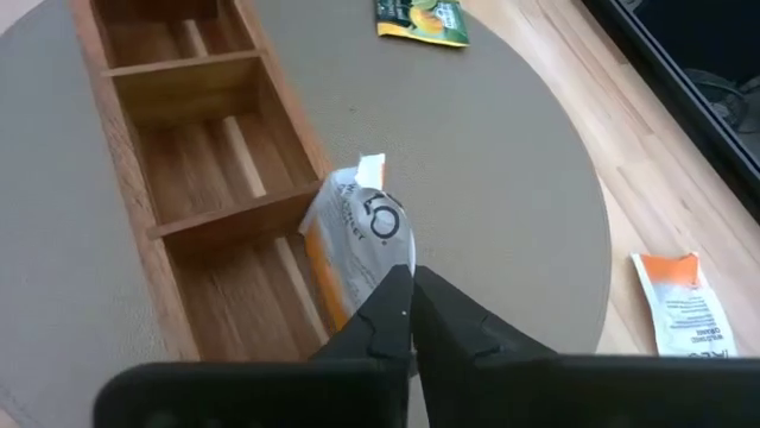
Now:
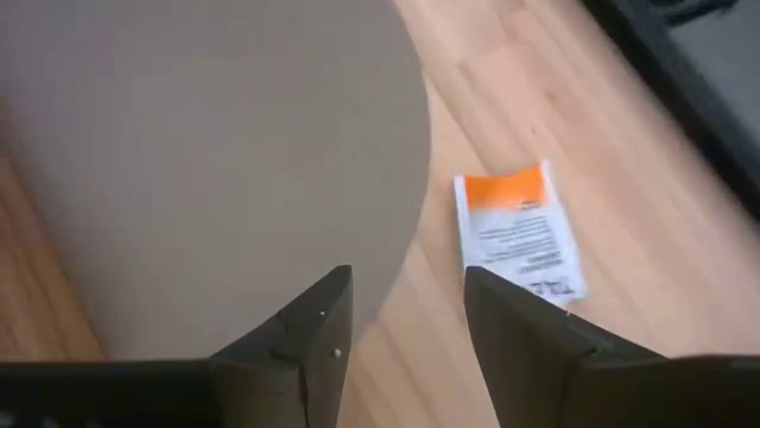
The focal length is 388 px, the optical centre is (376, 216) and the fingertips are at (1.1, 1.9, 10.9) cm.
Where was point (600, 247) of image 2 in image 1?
[745, 332]
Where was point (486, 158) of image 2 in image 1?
[649, 245]
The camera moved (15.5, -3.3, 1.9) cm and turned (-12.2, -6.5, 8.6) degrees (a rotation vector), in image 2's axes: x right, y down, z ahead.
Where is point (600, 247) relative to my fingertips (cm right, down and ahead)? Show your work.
In image 1: (745, 332)
Lens distortion: small
With the camera's turn undone = (745, 332) rotated by (12.2, 6.5, -8.6) degrees = (836, 191)
Disparity in x = 836 - 600 = 236 px
Pixels from centre = 836 - 376 = 460 px
Depth = (focal length * move right - pixels from centre * move ahead) / disparity = (388 * 15.5 - 460 * 1.9) / 236 = (6014 - 874) / 236 = 5140 / 236 = 21.8 cm
Right of the camera = (x - centre x) * depth / focal length = (600 - 376) * 21.8 / 388 = 12.6 cm
Down from the camera = (y - centre y) * depth / focal length = (247 - 216) * 21.8 / 388 = 1.7 cm
From the fingertips = (right, down, depth) - fingertips = (12.6, 1.7, 21.8) - (1.1, 1.9, 10.9) = (11.5, -0.2, 10.9) cm
Is that point where the fingertips would close? no
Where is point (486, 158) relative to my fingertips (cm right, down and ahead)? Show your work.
In image 1: (649, 245)
Lens distortion: small
With the camera's turn undone = (649, 245) rotated by (12.2, 6.5, -8.6) degrees = (722, 111)
Disparity in x = 722 - 486 = 236 px
Pixels from centre = 722 - 376 = 346 px
Depth = (focal length * move right - pixels from centre * move ahead) / disparity = (388 * 15.5 - 346 * 1.9) / 236 = (6014 - 657.4) / 236 = 5356.6 / 236 = 22.7 cm
Right of the camera = (x - centre x) * depth / focal length = (486 - 376) * 22.7 / 388 = 6.4 cm
Down from the camera = (y - centre y) * depth / focal length = (158 - 216) * 22.7 / 388 = -3.4 cm
From the fingertips = (right, down, depth) - fingertips = (6.4, -3.4, 22.7) - (1.1, 1.9, 10.9) = (5.3, -5.3, 11.8) cm
Is that point where the fingertips would close? no
